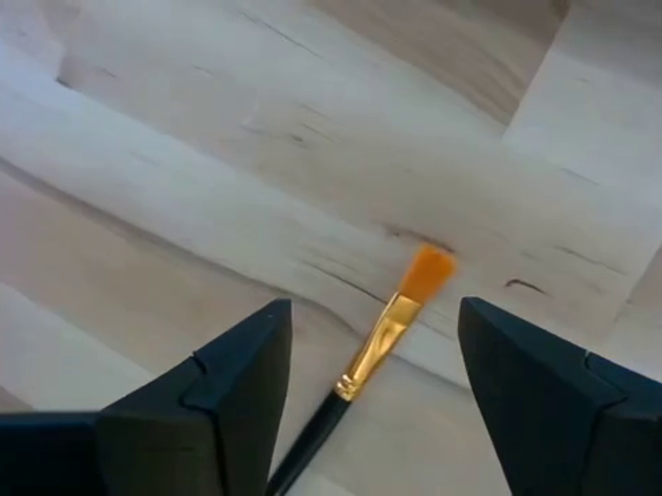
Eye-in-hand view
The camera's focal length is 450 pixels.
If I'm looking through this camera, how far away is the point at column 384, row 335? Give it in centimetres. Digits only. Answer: 14.8
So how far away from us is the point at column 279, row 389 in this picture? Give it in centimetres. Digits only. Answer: 9.1
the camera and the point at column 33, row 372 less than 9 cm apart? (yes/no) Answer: no
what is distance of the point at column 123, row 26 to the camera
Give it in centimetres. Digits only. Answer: 16.8
